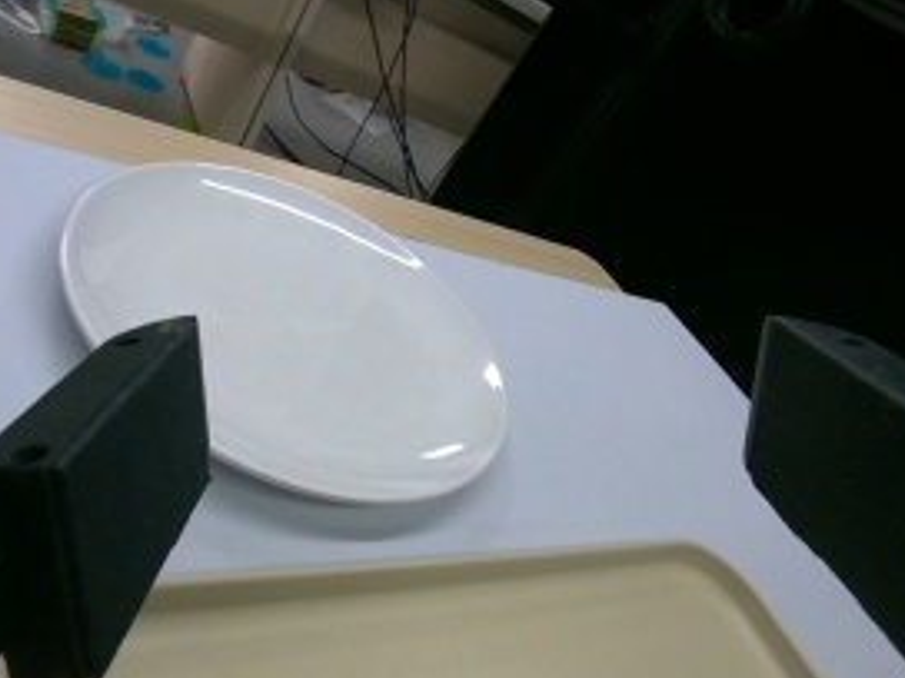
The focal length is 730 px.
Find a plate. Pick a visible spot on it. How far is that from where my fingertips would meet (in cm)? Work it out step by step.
Where the fingertips would meet: pixel (484, 354), depth ≈ 11.4 cm
Plate: pixel (287, 327), depth ≈ 32.4 cm
Forward = object depth - fingertip depth = 32.4 - 11.4 = 21.0 cm
Right of the fingertips ≈ -7.0 cm
Down from the fingertips ≈ 0.2 cm
Distance = √(forward² + right² + down²) = √(21.0² + (-7.0)² + 0.2²) = 22.1 cm
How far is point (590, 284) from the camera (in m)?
0.619
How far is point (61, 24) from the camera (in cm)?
198.4
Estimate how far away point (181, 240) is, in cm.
32.8
